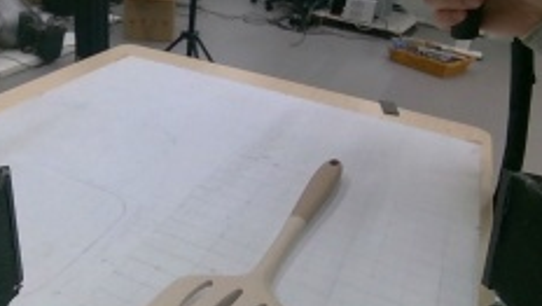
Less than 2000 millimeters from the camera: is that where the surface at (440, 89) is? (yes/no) No
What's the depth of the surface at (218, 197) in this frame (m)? 0.460 meters
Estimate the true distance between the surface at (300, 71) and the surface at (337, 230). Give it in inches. 94.9 inches
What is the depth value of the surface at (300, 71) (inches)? 110.2 inches
